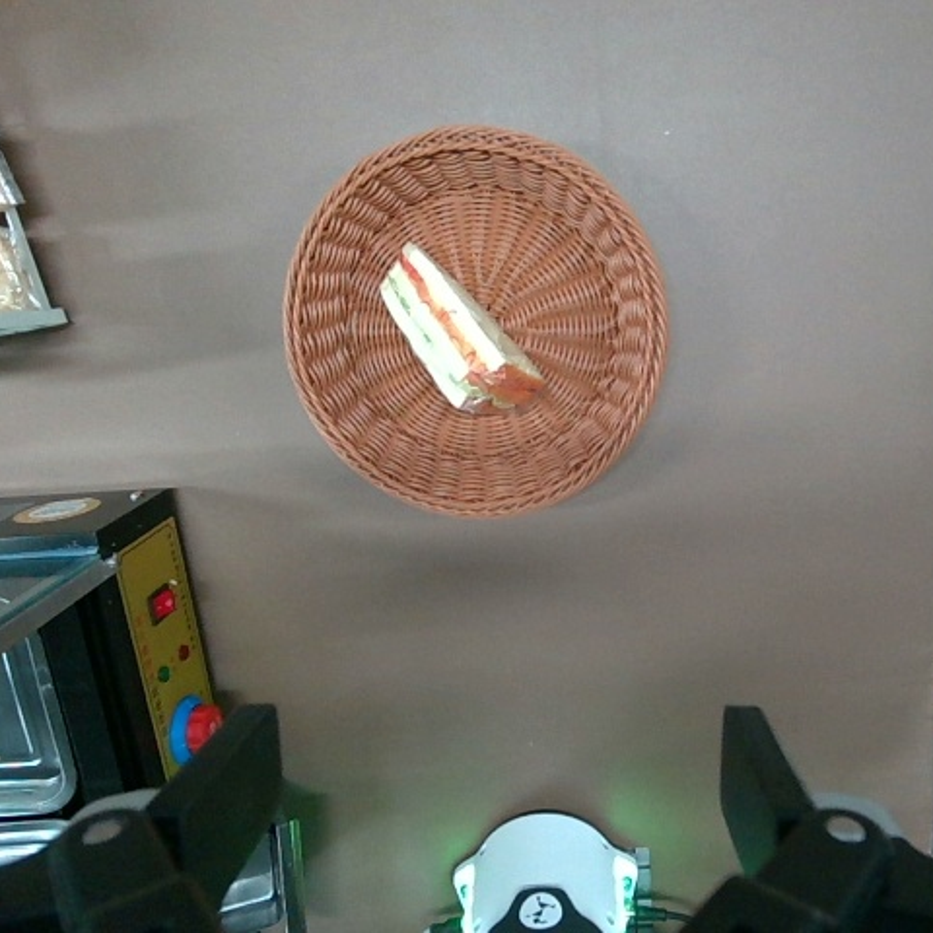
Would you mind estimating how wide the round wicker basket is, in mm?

Close to 287mm.

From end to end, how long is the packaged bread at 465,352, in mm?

142mm, roughly.

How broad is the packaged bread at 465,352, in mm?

I'd put it at 57mm.

